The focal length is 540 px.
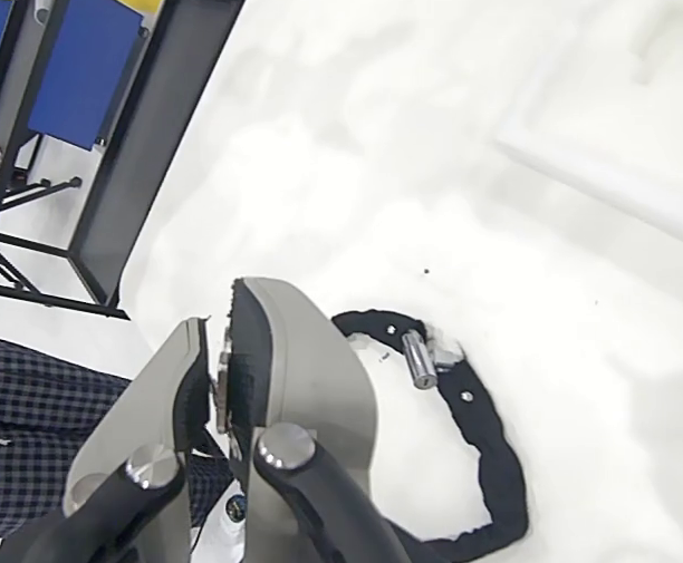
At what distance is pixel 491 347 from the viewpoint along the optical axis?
0.436 metres

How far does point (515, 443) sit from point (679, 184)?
200 millimetres

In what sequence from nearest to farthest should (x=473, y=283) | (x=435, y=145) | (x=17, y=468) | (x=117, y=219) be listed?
1. (x=473, y=283)
2. (x=435, y=145)
3. (x=17, y=468)
4. (x=117, y=219)

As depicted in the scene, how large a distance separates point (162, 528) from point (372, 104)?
21.19 inches

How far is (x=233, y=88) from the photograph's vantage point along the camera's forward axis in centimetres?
72.8

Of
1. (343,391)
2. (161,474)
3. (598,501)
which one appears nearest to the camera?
(161,474)

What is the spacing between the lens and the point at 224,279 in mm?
654

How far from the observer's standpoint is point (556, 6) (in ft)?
1.524

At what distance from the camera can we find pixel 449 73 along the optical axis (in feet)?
1.695

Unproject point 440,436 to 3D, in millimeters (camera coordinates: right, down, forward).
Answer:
(79, 127, 444)

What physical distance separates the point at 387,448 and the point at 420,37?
15.41 inches

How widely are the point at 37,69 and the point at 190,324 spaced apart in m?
1.027

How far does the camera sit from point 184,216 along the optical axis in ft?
2.414

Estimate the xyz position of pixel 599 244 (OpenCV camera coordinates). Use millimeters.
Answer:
(179, -24, 406)

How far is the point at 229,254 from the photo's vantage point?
658 mm

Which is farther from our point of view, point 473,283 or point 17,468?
point 17,468

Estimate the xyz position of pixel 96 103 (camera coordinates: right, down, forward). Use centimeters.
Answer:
(-95.9, -70.5, 199.8)

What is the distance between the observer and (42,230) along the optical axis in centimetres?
247.8

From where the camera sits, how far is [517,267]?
43.9cm

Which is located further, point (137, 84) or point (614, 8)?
point (137, 84)

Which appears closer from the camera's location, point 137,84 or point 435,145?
point 435,145

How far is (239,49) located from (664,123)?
1.804 feet

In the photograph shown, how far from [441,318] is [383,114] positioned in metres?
0.219
